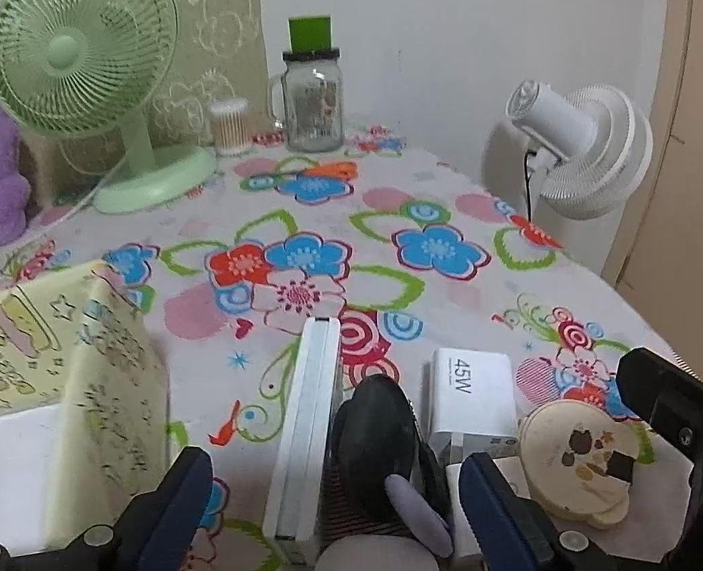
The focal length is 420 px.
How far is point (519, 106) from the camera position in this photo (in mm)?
650

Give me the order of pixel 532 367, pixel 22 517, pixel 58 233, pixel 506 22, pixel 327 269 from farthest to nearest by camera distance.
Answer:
pixel 506 22 → pixel 58 233 → pixel 327 269 → pixel 532 367 → pixel 22 517

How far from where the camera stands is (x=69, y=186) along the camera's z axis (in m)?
0.53

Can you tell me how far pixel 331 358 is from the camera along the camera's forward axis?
20.2cm

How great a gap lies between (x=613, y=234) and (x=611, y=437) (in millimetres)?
1251

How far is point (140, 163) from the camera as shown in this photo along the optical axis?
0.47 meters

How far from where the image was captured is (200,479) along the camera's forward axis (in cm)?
9.6

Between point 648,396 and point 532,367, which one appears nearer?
point 648,396

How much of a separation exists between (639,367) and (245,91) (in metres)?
0.63

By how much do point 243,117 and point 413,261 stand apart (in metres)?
0.35

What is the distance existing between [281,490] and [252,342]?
0.13 m

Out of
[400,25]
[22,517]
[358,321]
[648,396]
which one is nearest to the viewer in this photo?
[648,396]

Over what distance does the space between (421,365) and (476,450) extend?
0.07m

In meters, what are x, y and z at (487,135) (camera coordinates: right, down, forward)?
(0.287, -0.323, 0.805)

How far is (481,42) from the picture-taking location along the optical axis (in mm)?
668

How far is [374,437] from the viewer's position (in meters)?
0.17

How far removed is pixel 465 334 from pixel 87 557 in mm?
253

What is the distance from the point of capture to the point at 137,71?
1.081 ft

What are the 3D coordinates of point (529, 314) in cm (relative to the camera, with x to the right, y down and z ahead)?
(13.2, 1.9, 28.8)

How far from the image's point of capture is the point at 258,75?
22.46 inches

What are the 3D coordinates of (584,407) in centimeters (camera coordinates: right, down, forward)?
(14.2, 6.8, 21.4)

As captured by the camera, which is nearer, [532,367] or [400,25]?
[532,367]

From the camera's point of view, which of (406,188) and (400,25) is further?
(400,25)
